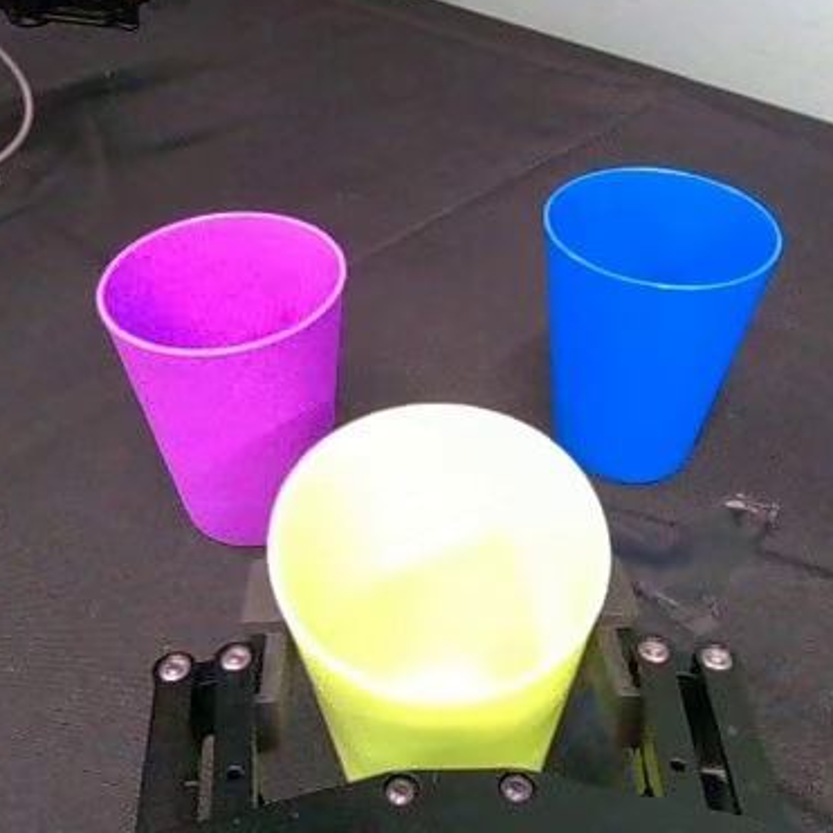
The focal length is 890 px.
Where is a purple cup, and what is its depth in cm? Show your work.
Pixel: (218, 306)
Edges: (201, 530), (226, 215)
Size in the image = sqrt((226 - 201)^2 + (530 - 215)^2) = 316 px
Actual size ≈ 9.2 cm
Depth = focal length * actual size / size in the image = 890 * 9.2 / 316 = 25.9 cm
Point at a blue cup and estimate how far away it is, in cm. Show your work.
Pixel: (663, 259)
Edges: (663, 169), (663, 479)
Size in the image = 479 - 169 = 310 px
Actual size ≈ 9.6 cm
Depth = focal length * actual size / size in the image = 890 * 9.6 / 310 = 27.6 cm
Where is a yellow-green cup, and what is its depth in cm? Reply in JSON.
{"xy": [438, 546], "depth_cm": 18.2}
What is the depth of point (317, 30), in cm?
61.2
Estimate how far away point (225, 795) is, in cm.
13.2
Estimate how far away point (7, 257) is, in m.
0.390
